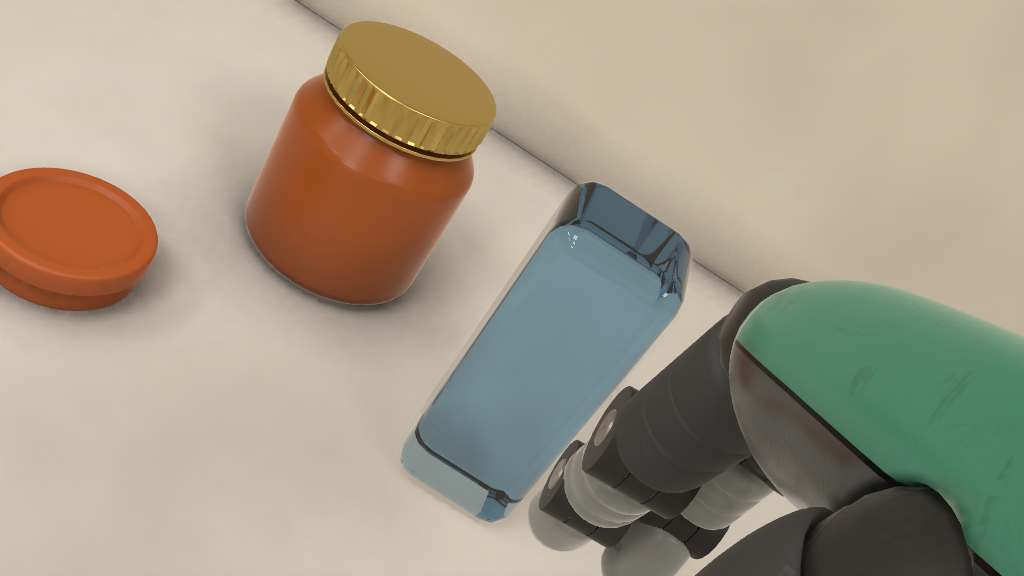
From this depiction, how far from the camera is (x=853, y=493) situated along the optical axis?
0.347 feet

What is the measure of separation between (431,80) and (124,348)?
15.9cm

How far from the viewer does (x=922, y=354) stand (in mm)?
109

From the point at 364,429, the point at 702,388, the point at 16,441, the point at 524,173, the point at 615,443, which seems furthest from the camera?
the point at 524,173

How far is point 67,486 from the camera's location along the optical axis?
0.956 feet

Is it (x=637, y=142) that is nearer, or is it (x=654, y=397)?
(x=654, y=397)

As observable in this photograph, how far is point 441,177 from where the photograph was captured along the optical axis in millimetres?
391

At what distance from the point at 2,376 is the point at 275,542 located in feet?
0.338

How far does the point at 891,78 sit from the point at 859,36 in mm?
31

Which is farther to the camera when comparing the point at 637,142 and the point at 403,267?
the point at 637,142

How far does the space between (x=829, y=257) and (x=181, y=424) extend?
0.428m

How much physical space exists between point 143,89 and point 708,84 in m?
0.320

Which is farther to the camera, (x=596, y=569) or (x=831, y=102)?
(x=831, y=102)

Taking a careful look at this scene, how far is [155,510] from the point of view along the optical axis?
0.301 meters

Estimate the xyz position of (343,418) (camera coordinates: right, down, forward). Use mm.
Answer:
(-66, 51, 370)

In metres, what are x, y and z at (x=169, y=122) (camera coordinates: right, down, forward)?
(-0.163, -0.079, 0.454)

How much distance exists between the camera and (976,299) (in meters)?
0.597

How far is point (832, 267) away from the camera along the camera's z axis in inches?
24.06

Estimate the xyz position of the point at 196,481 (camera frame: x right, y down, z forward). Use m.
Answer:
(-0.105, 0.064, 0.316)

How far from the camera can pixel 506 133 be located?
24.56 inches

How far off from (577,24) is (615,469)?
0.428 m

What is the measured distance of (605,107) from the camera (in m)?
0.599

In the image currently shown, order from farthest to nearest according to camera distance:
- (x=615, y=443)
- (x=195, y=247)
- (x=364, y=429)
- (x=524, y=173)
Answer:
(x=524, y=173) → (x=195, y=247) → (x=364, y=429) → (x=615, y=443)
